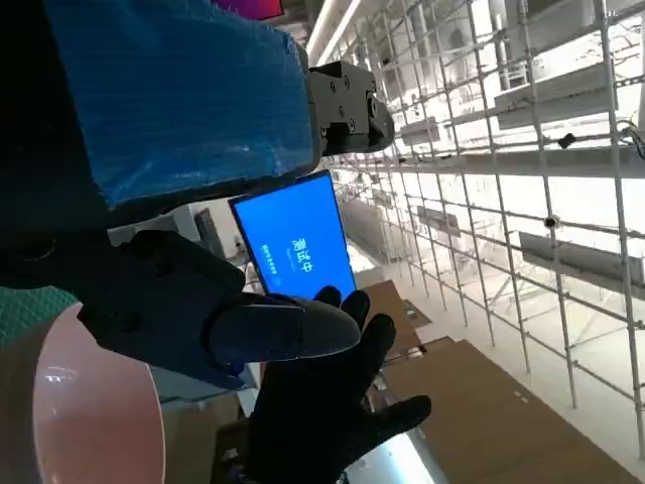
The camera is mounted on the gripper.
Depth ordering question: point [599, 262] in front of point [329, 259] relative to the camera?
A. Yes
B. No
B

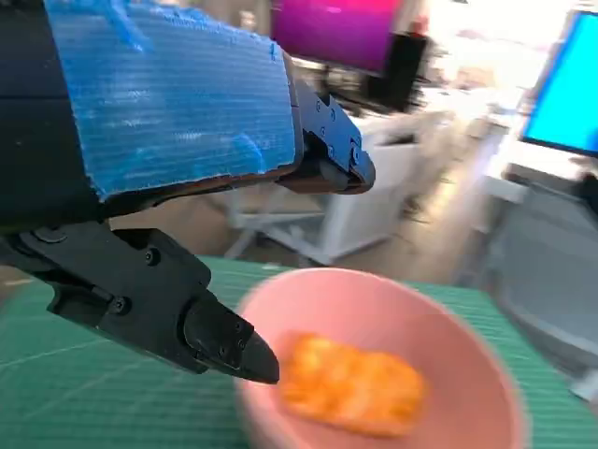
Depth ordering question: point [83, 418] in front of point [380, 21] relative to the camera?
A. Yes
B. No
A

